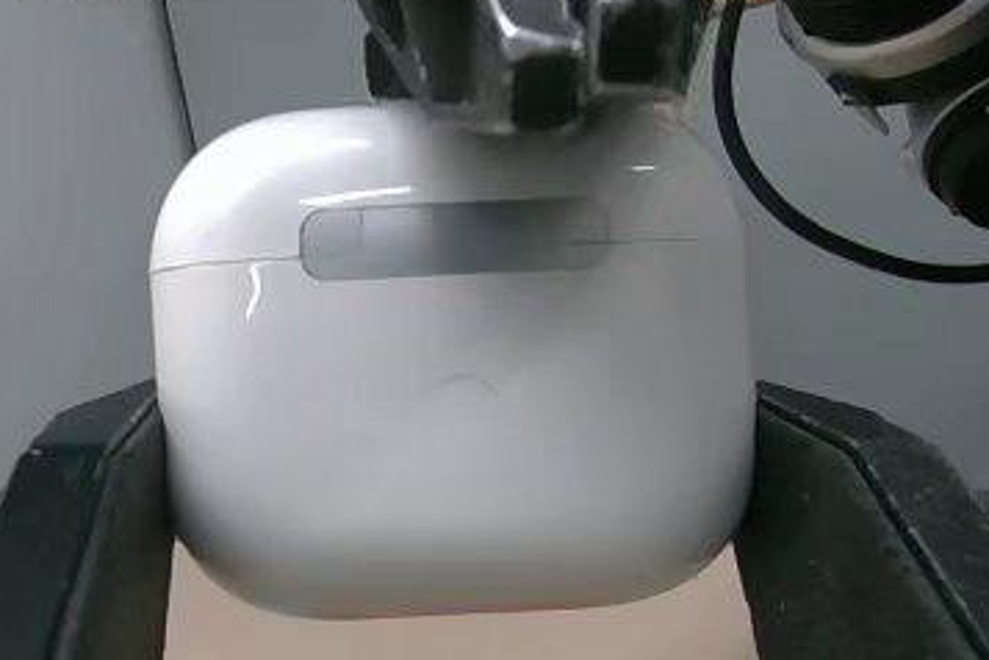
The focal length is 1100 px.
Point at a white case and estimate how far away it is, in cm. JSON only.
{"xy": [458, 386], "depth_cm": 8.6}
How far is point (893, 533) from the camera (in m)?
0.069
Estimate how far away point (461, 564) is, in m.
0.087
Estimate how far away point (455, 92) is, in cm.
7.4
